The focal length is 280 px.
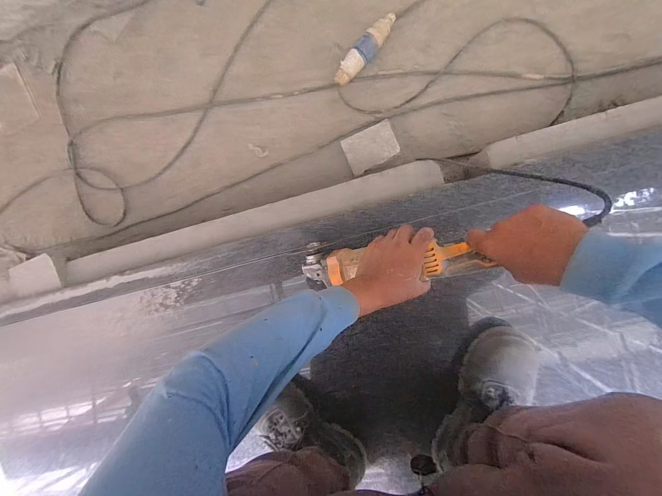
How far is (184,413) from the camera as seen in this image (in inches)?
8.08

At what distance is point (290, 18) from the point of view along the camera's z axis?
73.0cm

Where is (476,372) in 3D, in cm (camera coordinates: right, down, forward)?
(25.4, 21.7, 48.6)

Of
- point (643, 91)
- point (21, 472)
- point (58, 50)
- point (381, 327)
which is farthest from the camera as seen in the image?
point (58, 50)

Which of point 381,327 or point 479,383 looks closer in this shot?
point 479,383

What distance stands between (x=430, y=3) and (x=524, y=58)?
261 mm

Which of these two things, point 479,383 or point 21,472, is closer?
point 479,383

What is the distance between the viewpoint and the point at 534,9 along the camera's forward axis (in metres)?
0.653

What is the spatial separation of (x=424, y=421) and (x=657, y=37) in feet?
3.280

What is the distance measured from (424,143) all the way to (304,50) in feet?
1.299

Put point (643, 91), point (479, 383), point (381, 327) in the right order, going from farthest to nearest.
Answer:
point (643, 91) → point (381, 327) → point (479, 383)

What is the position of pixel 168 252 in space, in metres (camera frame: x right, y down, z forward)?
(-0.385, 0.011, 0.658)

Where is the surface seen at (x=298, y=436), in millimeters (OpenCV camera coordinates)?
(-58, 341, 503)

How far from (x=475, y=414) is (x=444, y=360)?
4.04 inches

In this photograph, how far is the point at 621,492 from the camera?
0.157m

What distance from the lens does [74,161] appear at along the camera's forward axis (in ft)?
2.730

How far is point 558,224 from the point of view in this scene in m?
0.293

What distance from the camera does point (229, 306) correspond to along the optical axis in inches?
23.59

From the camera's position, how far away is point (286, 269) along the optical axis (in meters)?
0.577

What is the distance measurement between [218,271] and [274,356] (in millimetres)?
391

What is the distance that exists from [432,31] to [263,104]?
456 millimetres

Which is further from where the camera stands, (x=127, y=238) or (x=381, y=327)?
(x=127, y=238)

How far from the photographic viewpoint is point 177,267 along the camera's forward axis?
0.617 meters
